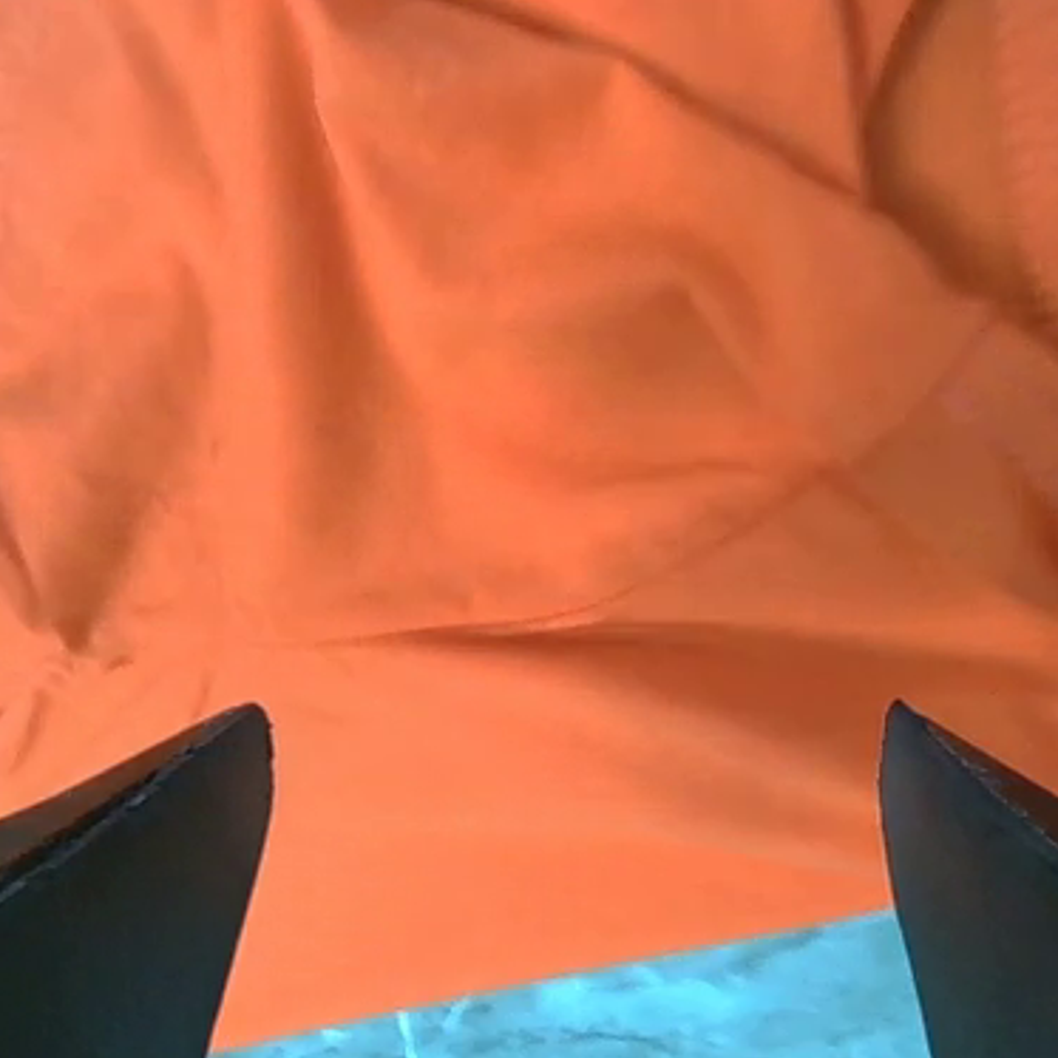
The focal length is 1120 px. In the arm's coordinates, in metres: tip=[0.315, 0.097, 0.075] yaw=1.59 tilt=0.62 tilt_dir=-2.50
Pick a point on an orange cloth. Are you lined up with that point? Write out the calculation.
Orange cloth: at (565, 361)
Spot straight below the gripper: (705, 593)
Error right in the picture ≈ -0.024 m
Error up in the picture ≈ 0.040 m
Picture right, in the arm's axes = (cos(yaw), sin(yaw)) = (cos(1.59), sin(1.59)) = (-0.019, 1.000)
Picture up, in the arm's axes = (-sin(yaw), cos(yaw)) = (-1.000, -0.019)
Move = error right × picture right + error up × picture up = -0.024 × (-0.019, 1.000) + 0.040 × (-1.000, -0.019) = (-0.040, -0.025) m
Target = tip + move = (0.315, 0.097) + (-0.040, -0.025) = (0.275, 0.072) m
Length of the move = √((-0.040)² + (-0.025)²) = 0.047 m
Lined up (within 0.02 m)? 0.047 ≥ 0.02, so no
